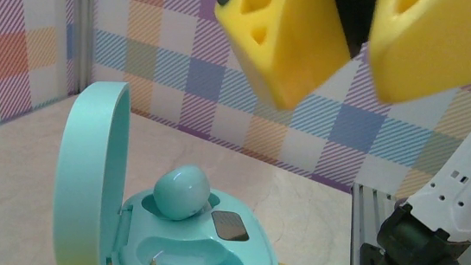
**If columns are counted from the image's right edge, is the lid's column number minus the light blue earbud at (181, 191)'s positive or negative?
Options: negative | positive**
positive

**If a scanner read the photo column by column starting from the right, which would it reach first: the lid or the light blue earbud at (181, 191)?
Options: the light blue earbud | the lid**
the light blue earbud

